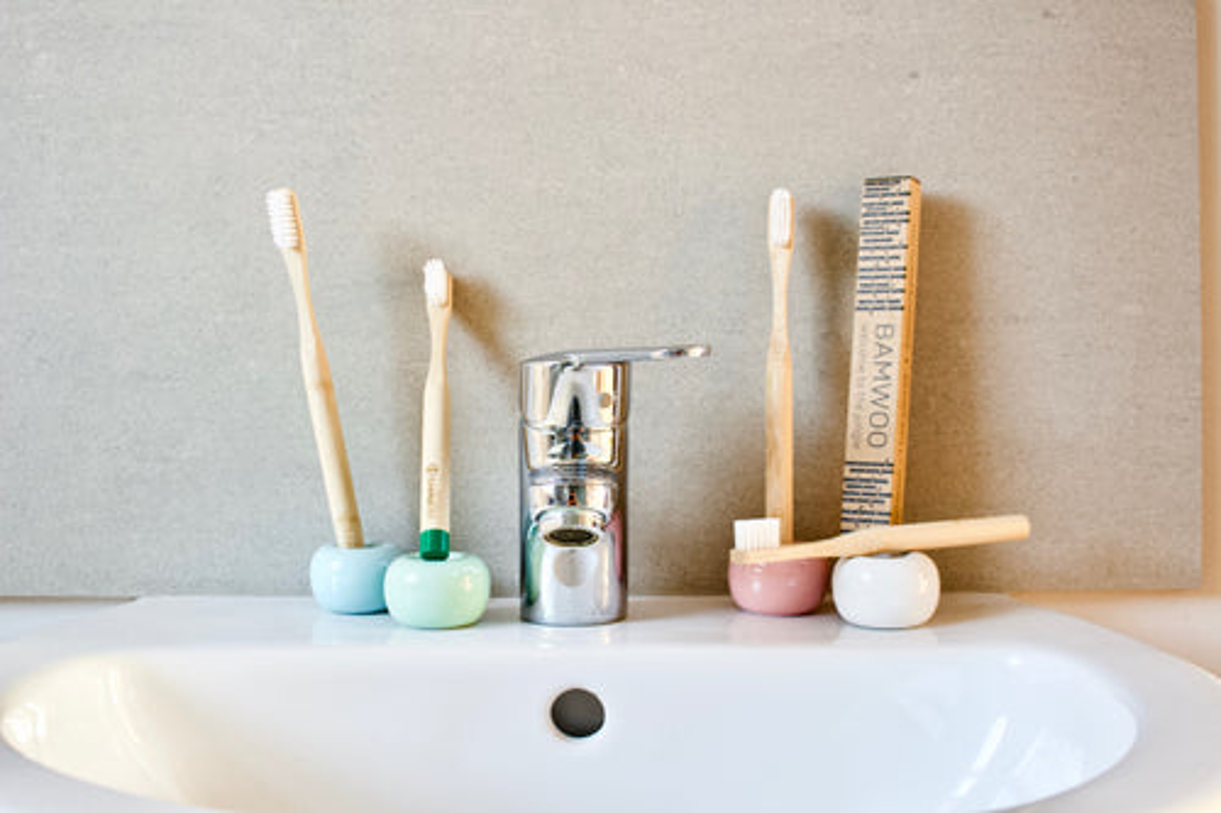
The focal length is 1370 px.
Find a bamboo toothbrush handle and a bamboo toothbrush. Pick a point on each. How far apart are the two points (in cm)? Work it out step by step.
Bamboo toothbrush handle: pixel (780, 401), depth ≈ 65.2 cm
Bamboo toothbrush: pixel (316, 372), depth ≈ 65.9 cm
Difference in the image plane ≈ 22.3 cm
Depth difference = 65.9 − 65.2 = 0.7 cm
Straight-line distance = √(difference in the image plane² + depth difference²) = √(22.3² + 0.7²) = 22.3 cm
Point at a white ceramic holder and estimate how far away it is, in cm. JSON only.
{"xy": [887, 589], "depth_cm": 61.4}
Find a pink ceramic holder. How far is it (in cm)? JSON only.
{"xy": [780, 587], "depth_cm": 64.0}
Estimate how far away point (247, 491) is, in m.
0.703
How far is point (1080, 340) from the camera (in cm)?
69.4
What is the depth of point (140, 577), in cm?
70.3
